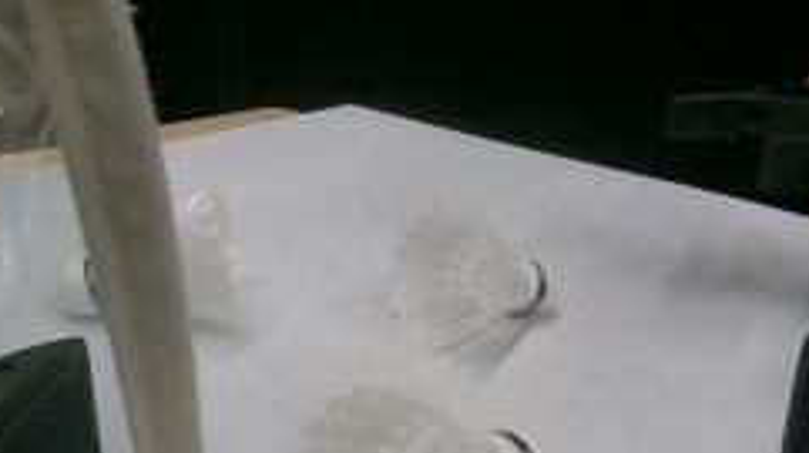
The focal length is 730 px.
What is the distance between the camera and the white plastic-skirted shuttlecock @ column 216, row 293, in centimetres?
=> approximately 30.0 centimetres
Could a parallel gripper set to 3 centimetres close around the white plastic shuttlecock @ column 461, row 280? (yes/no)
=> no
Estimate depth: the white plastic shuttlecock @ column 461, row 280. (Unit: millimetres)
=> approximately 352 millimetres
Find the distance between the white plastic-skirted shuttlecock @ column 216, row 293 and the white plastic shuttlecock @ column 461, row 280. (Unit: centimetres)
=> approximately 12.0 centimetres
